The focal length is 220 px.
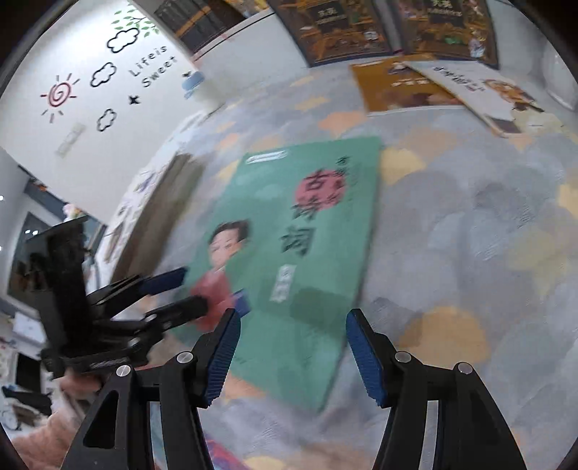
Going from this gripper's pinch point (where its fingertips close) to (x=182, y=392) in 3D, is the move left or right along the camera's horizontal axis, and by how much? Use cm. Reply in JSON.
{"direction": "left", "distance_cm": 3.6}

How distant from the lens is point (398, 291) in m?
0.123

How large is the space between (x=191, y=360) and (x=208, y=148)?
1.253 feet

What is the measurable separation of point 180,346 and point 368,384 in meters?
0.183

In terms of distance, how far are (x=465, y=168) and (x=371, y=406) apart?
0.605 ft

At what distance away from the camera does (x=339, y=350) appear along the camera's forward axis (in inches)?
4.93

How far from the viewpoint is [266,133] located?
27.7 centimetres

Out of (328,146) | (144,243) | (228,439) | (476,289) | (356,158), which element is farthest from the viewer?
(144,243)

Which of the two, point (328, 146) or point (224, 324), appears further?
point (328, 146)

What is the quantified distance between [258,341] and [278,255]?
0.068 m

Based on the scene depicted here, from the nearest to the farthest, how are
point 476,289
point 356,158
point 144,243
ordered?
point 476,289 < point 356,158 < point 144,243

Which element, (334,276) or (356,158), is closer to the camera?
(334,276)

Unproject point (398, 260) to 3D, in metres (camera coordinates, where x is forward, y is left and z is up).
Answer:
(0.131, -0.068, -0.003)

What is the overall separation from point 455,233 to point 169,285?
255mm

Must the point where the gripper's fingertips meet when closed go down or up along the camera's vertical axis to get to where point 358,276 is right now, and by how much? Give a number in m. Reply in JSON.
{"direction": "up", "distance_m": 0.023}

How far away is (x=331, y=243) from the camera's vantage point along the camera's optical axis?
0.159 m

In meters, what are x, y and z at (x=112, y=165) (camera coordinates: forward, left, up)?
(1.060, 1.233, 0.628)

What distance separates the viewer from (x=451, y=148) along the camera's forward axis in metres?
0.139

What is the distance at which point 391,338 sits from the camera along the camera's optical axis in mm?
114

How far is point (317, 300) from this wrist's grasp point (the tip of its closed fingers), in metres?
0.024

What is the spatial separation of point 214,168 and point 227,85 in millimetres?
435

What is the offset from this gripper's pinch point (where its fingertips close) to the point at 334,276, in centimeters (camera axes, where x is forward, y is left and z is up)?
(1.8, -2.8, 2.3)

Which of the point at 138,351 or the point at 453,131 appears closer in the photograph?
the point at 138,351

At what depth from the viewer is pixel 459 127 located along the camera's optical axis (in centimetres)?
14.2

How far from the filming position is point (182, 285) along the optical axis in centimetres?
21.9

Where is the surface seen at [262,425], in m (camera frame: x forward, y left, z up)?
(0.123, 0.020, -0.119)

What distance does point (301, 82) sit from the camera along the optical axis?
337mm
